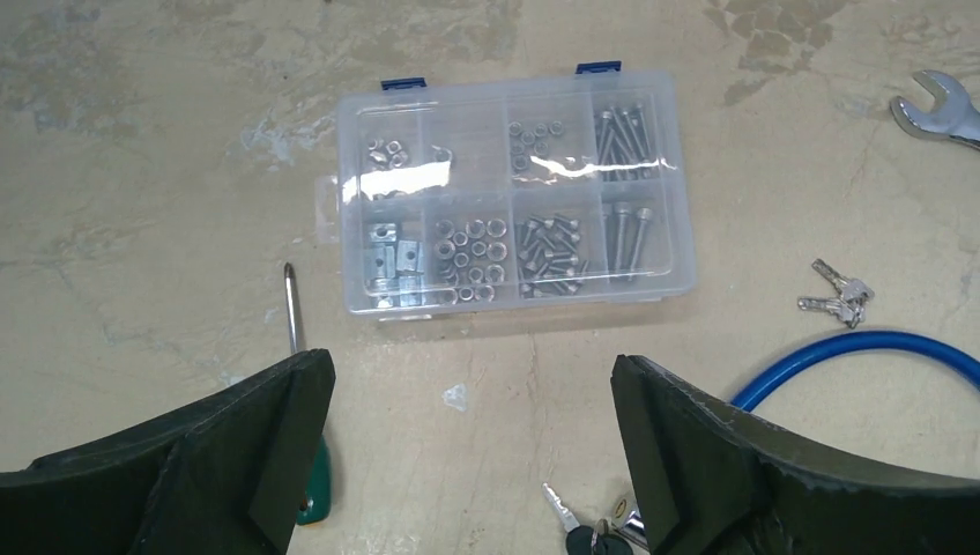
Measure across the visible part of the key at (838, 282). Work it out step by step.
Real size ≈ 3.7 cm
Endpoints: (816, 271), (869, 299)
Size in pixels = sqrt((869 - 816)^2 + (299 - 271)^2) = 60 px
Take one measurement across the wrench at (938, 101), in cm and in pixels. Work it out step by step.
Real size ≈ 4.6 cm
Endpoints: (932, 139), (944, 74)
Size in pixels = sqrt((944 - 932)^2 + (139 - 74)^2) = 66 px
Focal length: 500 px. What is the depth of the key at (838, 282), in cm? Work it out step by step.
Distance from the camera = focal length * real size / size in pixels = 500 * 3.7 / 60 = 30.8 cm
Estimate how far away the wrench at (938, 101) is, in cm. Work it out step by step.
Distance from the camera = focal length * real size / size in pixels = 500 * 4.6 / 66 = 34.8 cm
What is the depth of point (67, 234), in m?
0.334
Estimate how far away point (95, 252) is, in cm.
33.2
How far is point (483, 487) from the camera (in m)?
0.309
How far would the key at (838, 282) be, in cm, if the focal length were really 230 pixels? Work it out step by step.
Distance from the camera = focal length * real size / size in pixels = 230 * 3.7 / 60 = 14.2 cm
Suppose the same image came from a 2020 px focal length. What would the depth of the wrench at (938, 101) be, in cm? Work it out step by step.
Distance from the camera = focal length * real size / size in pixels = 2020 * 4.6 / 66 = 140.8 cm
